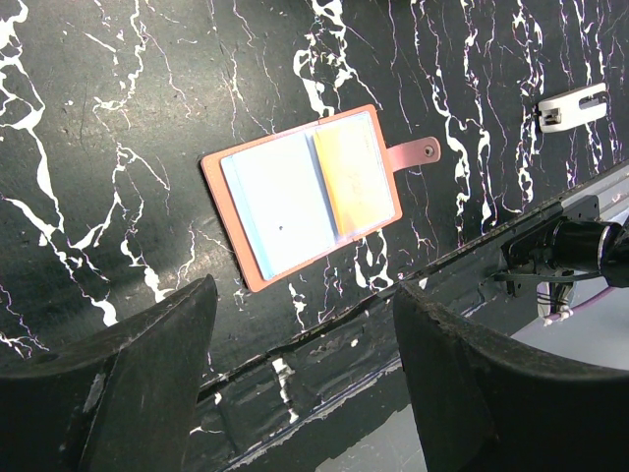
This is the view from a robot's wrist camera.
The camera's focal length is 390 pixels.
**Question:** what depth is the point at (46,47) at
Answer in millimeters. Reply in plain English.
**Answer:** The point at (46,47) is at a depth of 217 mm.

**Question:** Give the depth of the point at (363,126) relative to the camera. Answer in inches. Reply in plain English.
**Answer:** The camera sees the point at (363,126) at a depth of 12.5 in.

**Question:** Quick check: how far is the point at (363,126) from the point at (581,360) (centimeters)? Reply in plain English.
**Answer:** Straight-line distance, the point at (363,126) to the point at (581,360): 50.7 cm.

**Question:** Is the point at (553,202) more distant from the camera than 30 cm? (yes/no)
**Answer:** Yes

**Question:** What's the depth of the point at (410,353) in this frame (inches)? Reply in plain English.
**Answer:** The point at (410,353) sits 4.9 in from the camera.

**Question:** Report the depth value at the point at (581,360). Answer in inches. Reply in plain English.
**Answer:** The z-distance from the camera to the point at (581,360) is 22.0 in.

